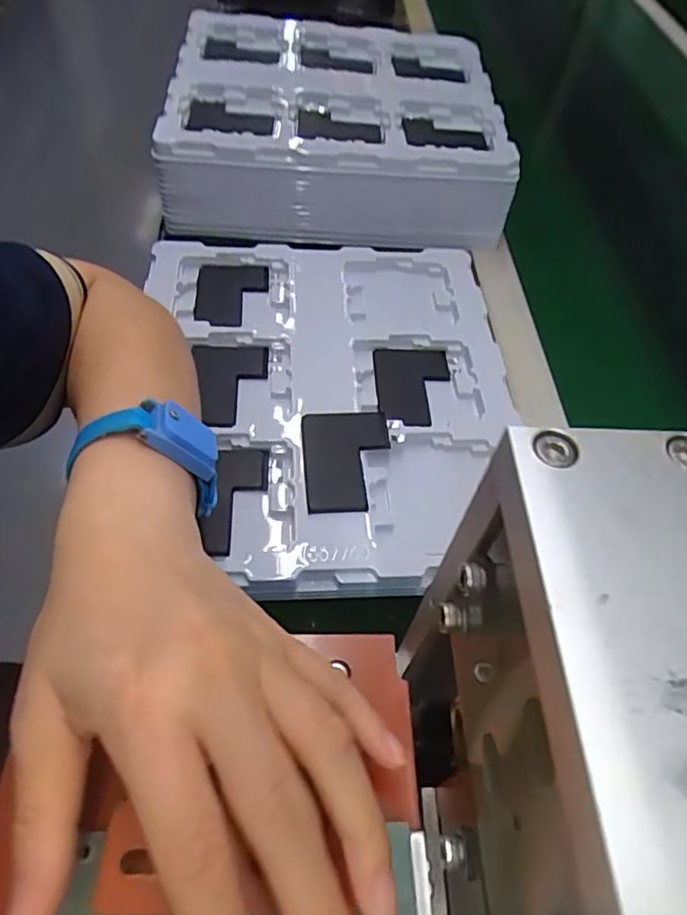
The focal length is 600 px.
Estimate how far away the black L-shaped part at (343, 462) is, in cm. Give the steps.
Opposite edges: (343, 413), (343, 513)
Real size ~ 6.6 cm
Size in pixels = 513 - 413 = 100 px
Distance = focal length * real size / size in pixels = 600 * 6.6 / 100 = 39.6 cm
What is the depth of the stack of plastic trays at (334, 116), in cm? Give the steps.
Opposite edges: (156, 120), (520, 155)
Real size ~ 37.8 cm
Size in pixels = sqrt((520 - 156)**2 + (155 - 120)**2) = 366 px
Distance = focal length * real size / size in pixels = 600 * 37.8 / 366 = 62.0 cm
